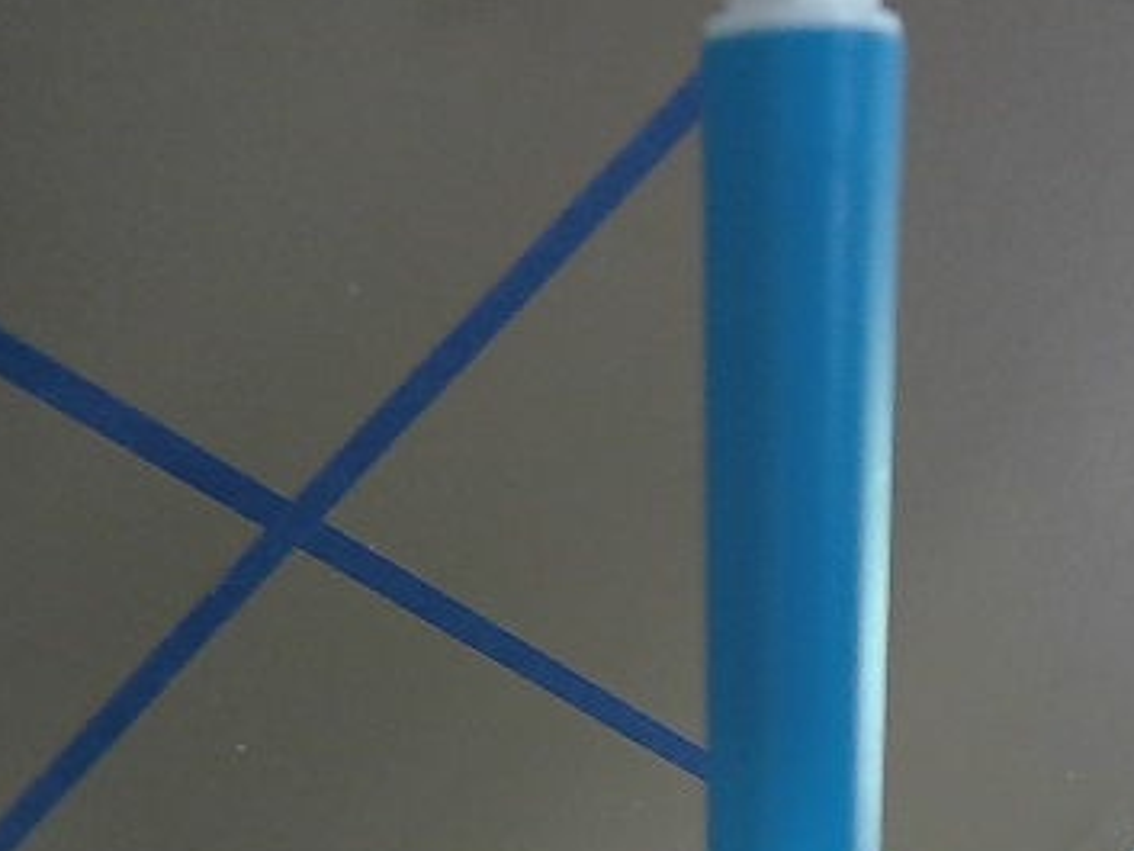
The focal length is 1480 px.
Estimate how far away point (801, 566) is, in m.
0.100
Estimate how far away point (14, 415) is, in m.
0.340
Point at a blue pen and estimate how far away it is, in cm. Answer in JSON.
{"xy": [804, 43], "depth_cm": 9.0}
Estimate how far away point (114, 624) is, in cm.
38.2
